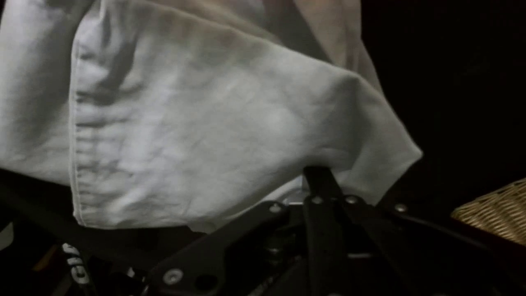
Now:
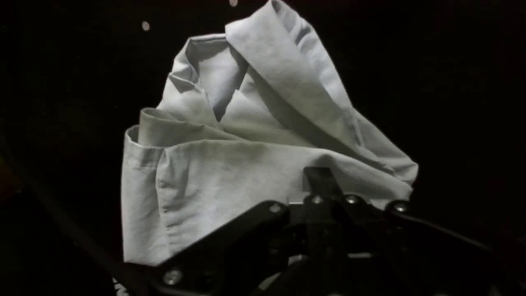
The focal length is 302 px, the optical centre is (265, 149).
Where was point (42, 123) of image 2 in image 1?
out of view
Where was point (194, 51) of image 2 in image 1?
out of view
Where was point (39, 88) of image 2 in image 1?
out of view
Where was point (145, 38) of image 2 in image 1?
out of view
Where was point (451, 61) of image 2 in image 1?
out of view
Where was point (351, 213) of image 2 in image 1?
on the gripper
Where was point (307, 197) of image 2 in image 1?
on the gripper
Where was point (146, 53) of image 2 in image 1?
out of view
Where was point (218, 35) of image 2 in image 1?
out of view
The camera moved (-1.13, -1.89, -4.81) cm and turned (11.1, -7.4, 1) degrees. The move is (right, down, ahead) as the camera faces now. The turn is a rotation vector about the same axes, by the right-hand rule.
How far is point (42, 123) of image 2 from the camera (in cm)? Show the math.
Match in image 1: out of view, so can't triangulate
Estimated depth ≈ 27.4 cm
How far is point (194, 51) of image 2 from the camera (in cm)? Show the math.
Match in image 1: out of view, so can't triangulate
Estimated depth ≈ 20.0 cm
